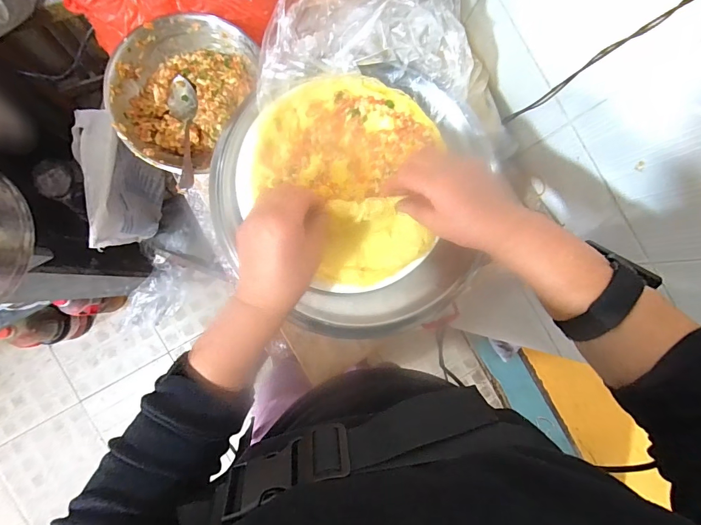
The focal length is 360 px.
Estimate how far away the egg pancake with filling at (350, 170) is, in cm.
39.4
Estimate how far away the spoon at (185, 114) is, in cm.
45.1
